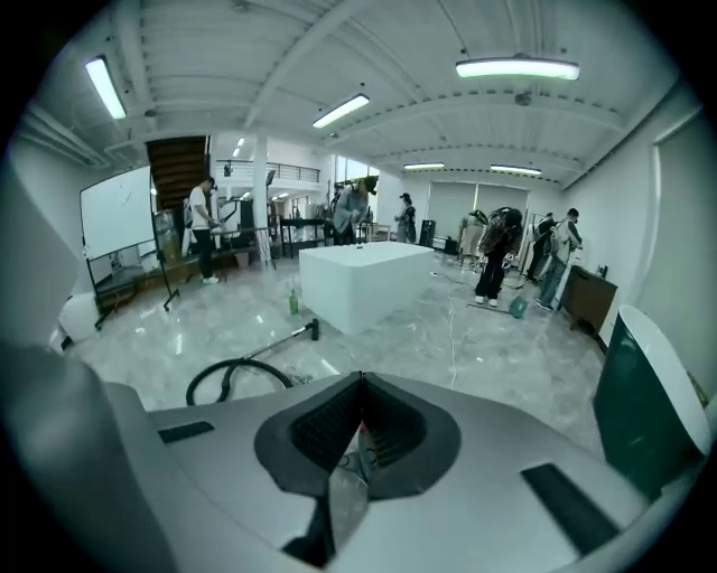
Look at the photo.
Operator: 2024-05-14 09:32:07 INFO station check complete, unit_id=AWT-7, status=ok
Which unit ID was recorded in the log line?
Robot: The log line recorded the unit ID AWT-7.
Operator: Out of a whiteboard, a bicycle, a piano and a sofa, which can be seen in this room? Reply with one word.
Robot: Whiteboard
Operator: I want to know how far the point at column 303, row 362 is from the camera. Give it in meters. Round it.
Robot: 1.1
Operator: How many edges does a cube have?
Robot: A cube has twelve edges.
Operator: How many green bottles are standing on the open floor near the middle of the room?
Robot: Just one
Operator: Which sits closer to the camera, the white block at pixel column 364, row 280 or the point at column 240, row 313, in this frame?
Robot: white block at pixel column 364, row 280
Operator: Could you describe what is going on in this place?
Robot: Several people are standing or bending over in a bright room with a shiny floor and long ceiling lights. A big white box-shaped piece stands in the middle, with a dark hose lying on the floor in front of it. The gripper's dark jaws fill the near edge of the view.
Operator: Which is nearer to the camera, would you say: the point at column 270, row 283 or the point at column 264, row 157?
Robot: point at column 270, row 283
